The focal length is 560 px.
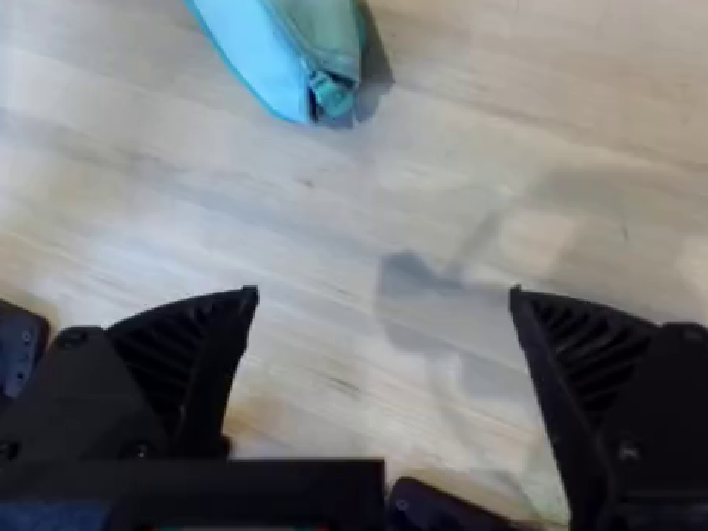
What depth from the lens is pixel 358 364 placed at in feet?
1.269

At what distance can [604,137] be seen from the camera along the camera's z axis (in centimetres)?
32.3

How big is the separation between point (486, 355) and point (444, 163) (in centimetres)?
12.6

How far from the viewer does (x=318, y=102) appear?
0.321m

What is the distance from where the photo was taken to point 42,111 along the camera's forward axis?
432 mm

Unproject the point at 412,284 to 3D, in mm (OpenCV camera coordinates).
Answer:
(39, 13, 368)

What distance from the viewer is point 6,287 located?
0.466 metres

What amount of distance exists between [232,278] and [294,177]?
8.6 cm

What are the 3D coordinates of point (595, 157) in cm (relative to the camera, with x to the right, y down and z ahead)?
(14.3, -6.4, 32.6)

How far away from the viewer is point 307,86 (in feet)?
1.030

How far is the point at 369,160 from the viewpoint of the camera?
365 millimetres

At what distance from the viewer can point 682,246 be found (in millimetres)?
319

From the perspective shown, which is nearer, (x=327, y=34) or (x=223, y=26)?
(x=327, y=34)

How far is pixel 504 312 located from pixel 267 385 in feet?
0.576

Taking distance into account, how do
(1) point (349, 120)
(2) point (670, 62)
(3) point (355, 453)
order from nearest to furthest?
(2) point (670, 62), (1) point (349, 120), (3) point (355, 453)

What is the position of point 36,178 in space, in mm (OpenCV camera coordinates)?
(-245, -67, 443)

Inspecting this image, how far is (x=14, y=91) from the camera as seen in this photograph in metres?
0.437

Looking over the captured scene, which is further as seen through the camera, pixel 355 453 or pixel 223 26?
pixel 355 453

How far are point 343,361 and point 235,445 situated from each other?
0.359 feet

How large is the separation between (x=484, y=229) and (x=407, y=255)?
0.172 feet

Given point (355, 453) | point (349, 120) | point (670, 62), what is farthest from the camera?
point (355, 453)

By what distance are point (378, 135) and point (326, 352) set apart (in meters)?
0.152

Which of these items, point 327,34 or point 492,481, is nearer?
point 327,34
